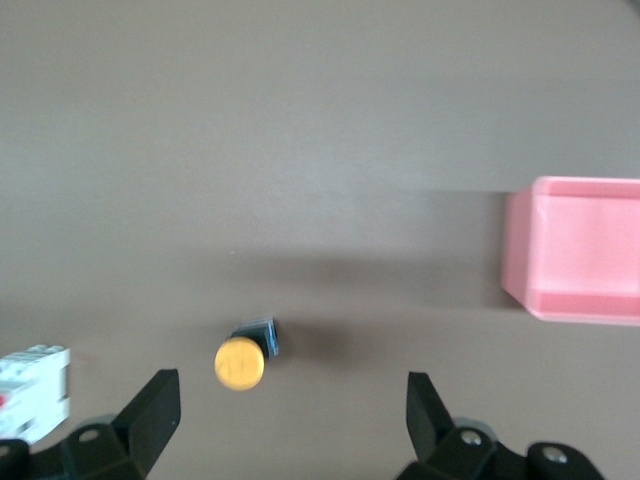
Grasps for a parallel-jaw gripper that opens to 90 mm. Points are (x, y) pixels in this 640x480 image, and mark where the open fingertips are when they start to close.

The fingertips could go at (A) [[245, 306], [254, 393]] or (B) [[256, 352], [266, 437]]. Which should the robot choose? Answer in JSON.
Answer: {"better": "A", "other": "finger_hits_object"}

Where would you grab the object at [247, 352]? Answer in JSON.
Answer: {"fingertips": [[218, 330], [278, 370]]}

